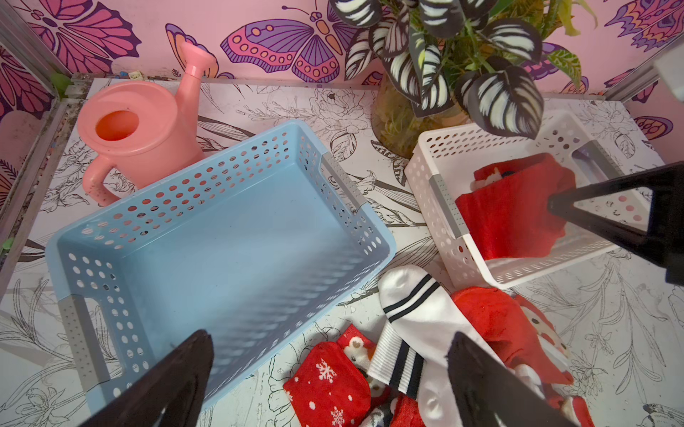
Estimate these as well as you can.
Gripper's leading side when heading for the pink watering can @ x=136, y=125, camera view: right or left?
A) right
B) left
B
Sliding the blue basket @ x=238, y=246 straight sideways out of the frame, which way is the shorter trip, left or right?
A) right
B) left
B
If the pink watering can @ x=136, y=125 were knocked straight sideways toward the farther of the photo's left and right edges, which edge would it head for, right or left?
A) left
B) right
B
